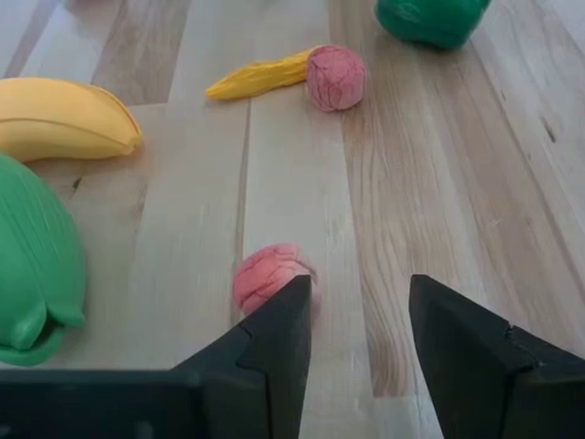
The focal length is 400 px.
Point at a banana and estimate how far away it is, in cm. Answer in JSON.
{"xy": [37, 118], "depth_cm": 16.1}
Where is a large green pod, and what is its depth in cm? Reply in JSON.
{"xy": [0, 264], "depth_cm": 11.5}
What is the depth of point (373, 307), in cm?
14.0
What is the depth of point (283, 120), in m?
0.191
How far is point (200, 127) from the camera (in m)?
0.191
